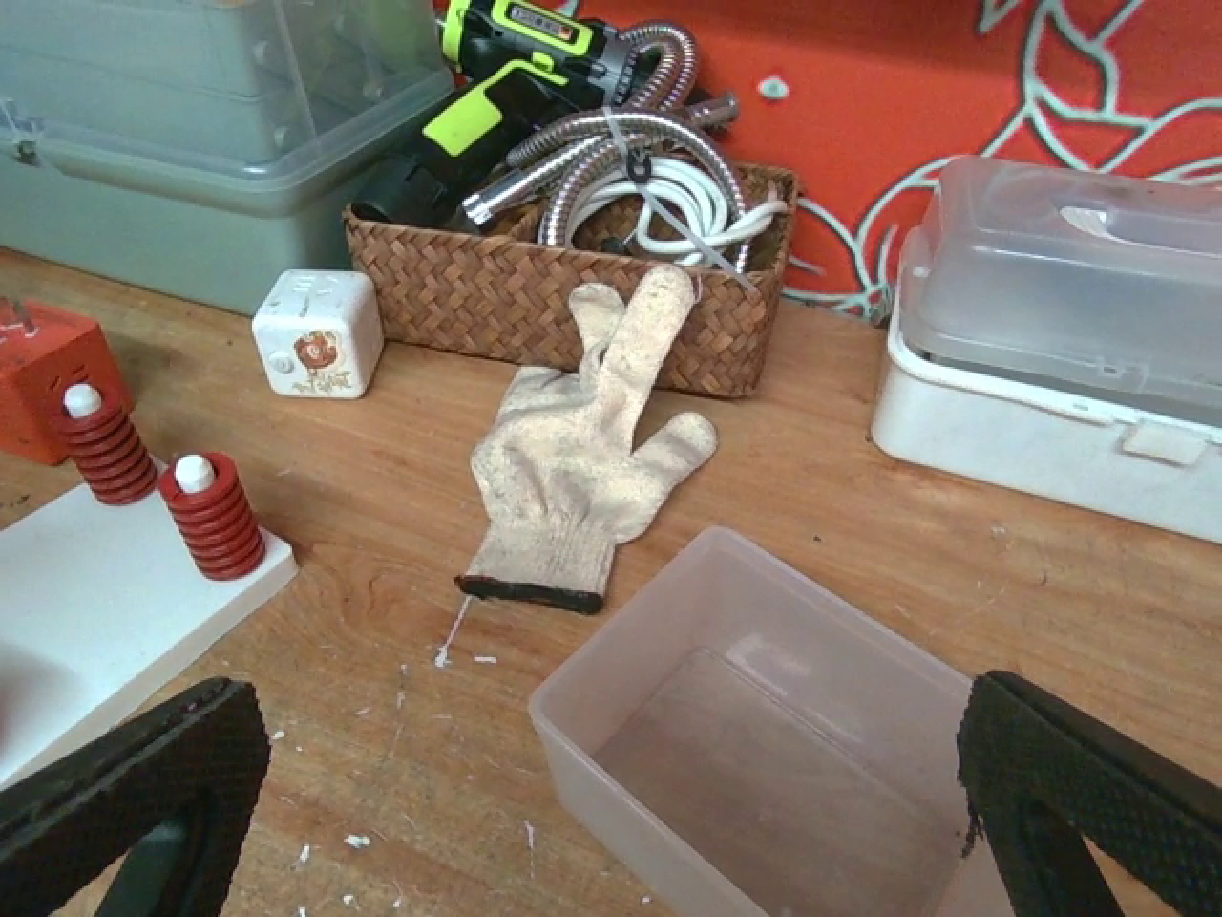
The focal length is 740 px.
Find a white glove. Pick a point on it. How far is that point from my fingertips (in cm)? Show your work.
Where the fingertips would meet: at (611, 710), depth ~ 9.6 cm
White glove: at (562, 478), depth ~ 39.0 cm
Ahead = object depth - fingertip depth = 39.0 - 9.6 = 29.4 cm
Right of the fingertips ~ -2.3 cm
Down from the fingertips ~ -2.0 cm
Straight-line distance = sqrt(ahead**2 + right**2 + down**2) = sqrt(29.4**2 + (-2.3)**2 + (-2.0)**2) = 29.6 cm
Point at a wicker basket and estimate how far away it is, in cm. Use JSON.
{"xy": [464, 295], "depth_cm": 44.4}
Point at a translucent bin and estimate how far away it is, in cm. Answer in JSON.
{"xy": [745, 734], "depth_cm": 30.4}
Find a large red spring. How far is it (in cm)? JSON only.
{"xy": [214, 516], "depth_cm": 30.5}
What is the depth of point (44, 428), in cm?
38.1
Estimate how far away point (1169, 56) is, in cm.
42.0
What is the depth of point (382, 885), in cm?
25.7
